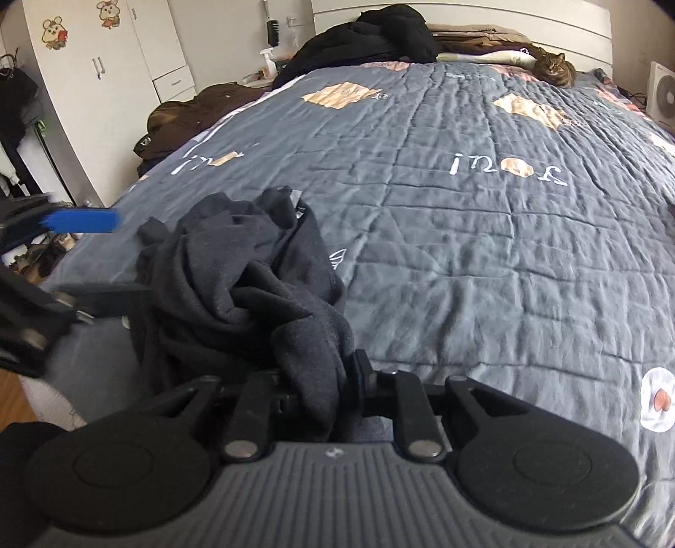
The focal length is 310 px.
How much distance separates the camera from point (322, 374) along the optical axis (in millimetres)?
102

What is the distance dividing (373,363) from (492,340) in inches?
3.87

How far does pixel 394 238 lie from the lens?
1.111ft

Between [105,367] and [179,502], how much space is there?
336 millimetres

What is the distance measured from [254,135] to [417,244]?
51.4 centimetres

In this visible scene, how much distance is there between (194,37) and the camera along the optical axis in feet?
5.29

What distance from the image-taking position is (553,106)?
62.7 cm

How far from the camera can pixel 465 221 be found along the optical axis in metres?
0.34

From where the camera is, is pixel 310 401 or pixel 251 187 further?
pixel 251 187

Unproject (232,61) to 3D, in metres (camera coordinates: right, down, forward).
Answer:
(-0.712, -1.559, 1.725)

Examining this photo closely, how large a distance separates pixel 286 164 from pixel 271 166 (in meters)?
0.03

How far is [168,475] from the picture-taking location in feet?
0.14

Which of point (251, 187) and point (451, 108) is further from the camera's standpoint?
point (451, 108)

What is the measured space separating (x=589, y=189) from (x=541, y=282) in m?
0.26

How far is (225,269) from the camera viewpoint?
0.518 ft

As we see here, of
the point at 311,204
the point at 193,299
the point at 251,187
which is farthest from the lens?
the point at 251,187

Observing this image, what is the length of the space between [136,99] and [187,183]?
174.8cm

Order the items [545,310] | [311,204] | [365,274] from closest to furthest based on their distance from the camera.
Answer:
[545,310]
[365,274]
[311,204]

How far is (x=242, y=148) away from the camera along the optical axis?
601 millimetres

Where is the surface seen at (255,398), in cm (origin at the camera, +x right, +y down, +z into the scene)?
(-2.1, 3.1, 7.8)

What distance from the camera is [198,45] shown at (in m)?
1.66

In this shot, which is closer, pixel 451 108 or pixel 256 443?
pixel 256 443

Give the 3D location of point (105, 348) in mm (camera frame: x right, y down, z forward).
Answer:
(-268, 77, 292)
